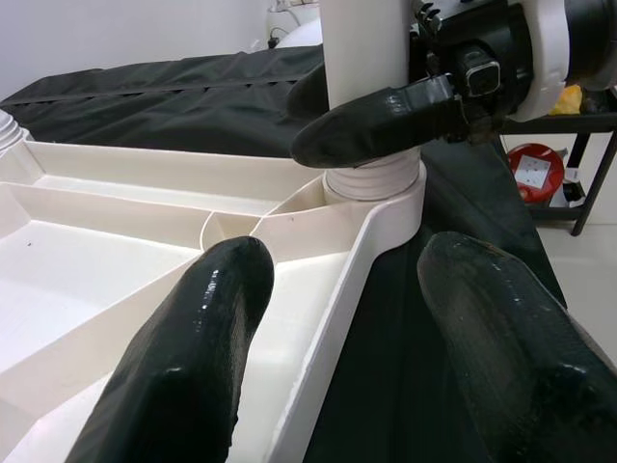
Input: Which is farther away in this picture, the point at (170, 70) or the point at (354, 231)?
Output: The point at (170, 70).
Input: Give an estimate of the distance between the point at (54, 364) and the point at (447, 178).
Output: 22.3 cm.
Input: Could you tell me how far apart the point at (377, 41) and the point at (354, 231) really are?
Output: 8.5 cm.
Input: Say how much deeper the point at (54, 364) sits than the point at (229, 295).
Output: 8.7 cm.
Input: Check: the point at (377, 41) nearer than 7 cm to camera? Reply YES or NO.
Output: NO.
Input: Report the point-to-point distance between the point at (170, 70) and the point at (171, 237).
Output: 33.9 cm.
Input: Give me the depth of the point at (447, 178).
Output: 24.0 cm.
